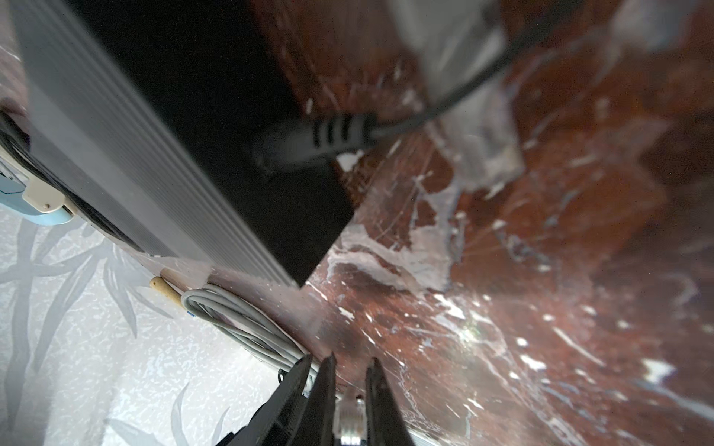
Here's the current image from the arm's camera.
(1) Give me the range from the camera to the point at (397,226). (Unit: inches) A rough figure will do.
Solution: 3 inches
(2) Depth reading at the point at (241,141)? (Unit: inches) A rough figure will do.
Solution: 2 inches
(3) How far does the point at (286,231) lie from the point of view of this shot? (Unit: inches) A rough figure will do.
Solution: 2 inches
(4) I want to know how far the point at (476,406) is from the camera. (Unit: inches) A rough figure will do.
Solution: 5 inches
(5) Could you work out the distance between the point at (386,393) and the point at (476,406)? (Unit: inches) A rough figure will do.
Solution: 4 inches
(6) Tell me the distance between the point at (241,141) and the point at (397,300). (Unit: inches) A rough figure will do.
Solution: 3 inches
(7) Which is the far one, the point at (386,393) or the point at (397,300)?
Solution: the point at (397,300)
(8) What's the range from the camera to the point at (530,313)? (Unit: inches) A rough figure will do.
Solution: 3 inches
